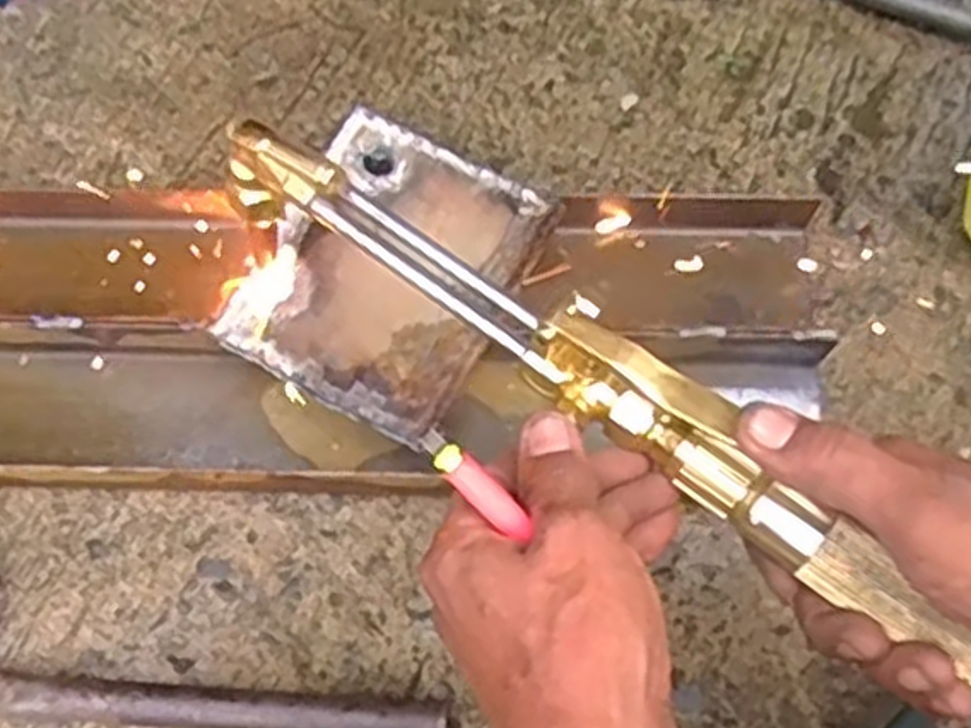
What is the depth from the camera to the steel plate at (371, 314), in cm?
55.1
